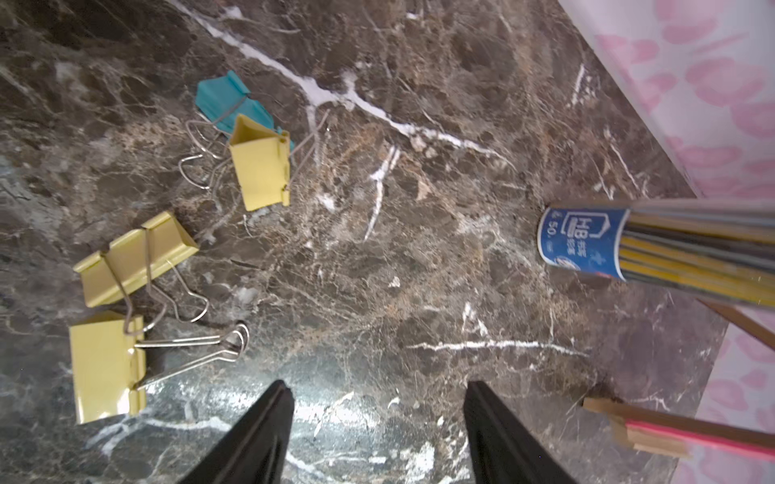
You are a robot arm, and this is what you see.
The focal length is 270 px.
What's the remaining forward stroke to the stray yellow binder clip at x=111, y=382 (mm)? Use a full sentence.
The gripper's remaining advance to be level with the stray yellow binder clip at x=111, y=382 is 34 millimetres.
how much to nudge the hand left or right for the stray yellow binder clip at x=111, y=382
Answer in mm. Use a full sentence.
The lateral move that lines the hand up with the stray yellow binder clip at x=111, y=382 is 141 millimetres left.
